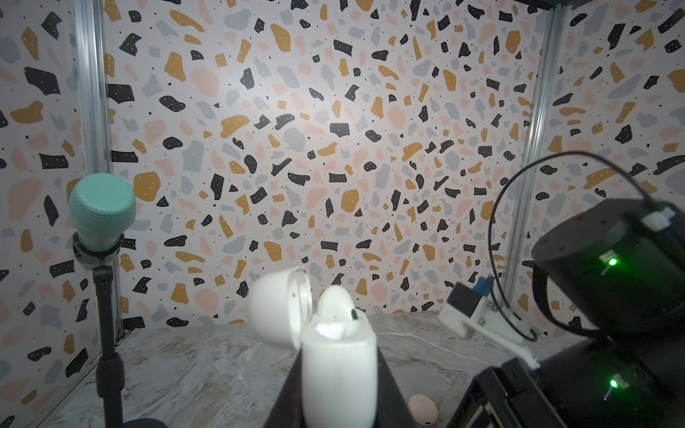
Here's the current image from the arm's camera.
Camera distance of pixel [133, 89]?
Answer:
Around 52.6 centimeters
Distance, pixel [612, 189] to pixel [247, 346]?
Answer:
Around 101.7 centimeters
Which has more distance from the camera: pixel [612, 189] or pixel [98, 283]?
Answer:
Pixel [612, 189]
Pixel [233, 112] is how far from the camera?
Answer:
Around 58.3 centimeters
